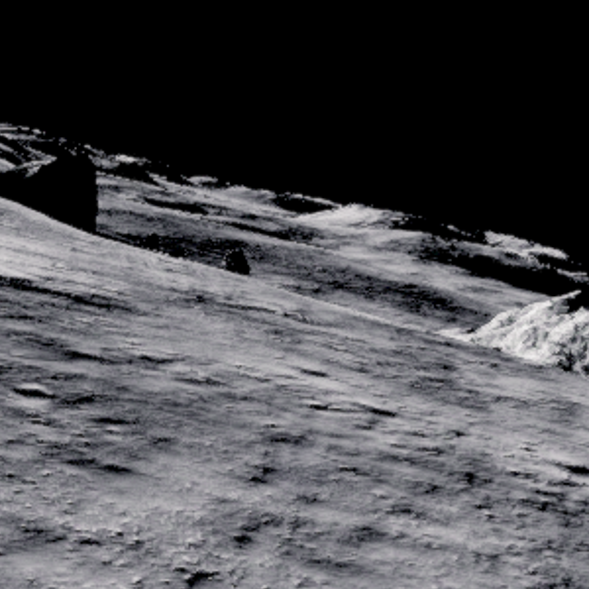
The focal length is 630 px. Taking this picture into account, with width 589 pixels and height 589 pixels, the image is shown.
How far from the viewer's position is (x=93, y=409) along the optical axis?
40.6ft

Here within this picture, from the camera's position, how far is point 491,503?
14.2 metres

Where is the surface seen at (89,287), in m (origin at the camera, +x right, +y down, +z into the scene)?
(-8.14, -0.21, 23.82)

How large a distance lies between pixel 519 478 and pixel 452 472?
2.15m

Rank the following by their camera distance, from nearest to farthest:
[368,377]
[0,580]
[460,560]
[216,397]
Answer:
[0,580]
[460,560]
[216,397]
[368,377]

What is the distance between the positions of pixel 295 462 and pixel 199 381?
4316 millimetres

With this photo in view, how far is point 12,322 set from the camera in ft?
53.8

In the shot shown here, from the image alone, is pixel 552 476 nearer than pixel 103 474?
No

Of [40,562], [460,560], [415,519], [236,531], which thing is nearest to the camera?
[40,562]

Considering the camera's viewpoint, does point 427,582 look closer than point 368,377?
Yes

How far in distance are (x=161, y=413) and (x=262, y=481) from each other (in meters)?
3.01

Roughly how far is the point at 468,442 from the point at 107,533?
12253 millimetres

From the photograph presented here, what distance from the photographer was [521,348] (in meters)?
45.8

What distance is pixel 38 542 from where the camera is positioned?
25.1 feet

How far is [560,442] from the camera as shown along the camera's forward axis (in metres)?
21.0

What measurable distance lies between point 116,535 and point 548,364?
125 feet

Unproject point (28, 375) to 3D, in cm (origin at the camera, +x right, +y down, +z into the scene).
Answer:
(-584, 181, 1303)

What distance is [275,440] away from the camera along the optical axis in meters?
13.8

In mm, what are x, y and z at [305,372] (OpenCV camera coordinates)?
(226, 2577, 20697)

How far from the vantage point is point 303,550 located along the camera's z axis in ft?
31.7

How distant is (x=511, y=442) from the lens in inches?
766

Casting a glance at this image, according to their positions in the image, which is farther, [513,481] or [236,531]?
[513,481]

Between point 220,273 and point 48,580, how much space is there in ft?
101
